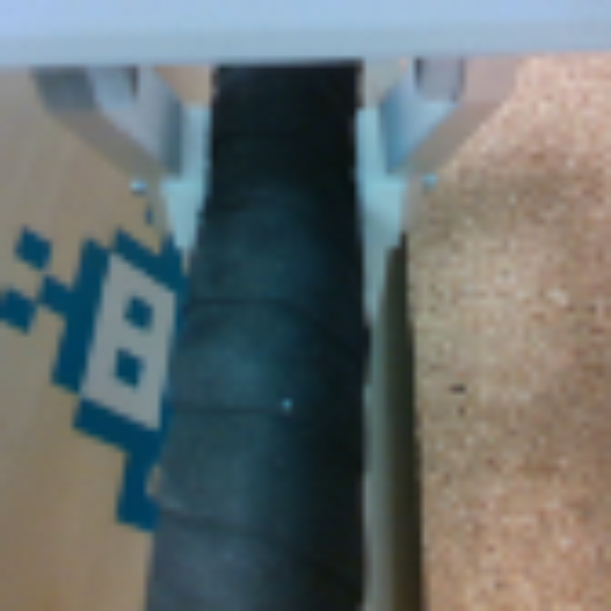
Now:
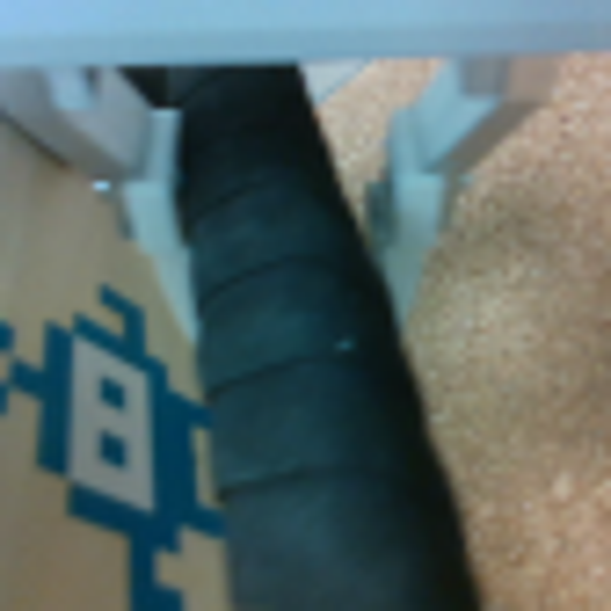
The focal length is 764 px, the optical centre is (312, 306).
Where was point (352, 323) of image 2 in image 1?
moved
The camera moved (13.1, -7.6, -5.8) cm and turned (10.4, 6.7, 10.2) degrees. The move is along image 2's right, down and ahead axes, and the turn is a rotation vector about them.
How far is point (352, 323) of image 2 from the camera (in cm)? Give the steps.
Match in image 1: it moved, so can't triangulate
Estimated depth ≈ 11.9 cm
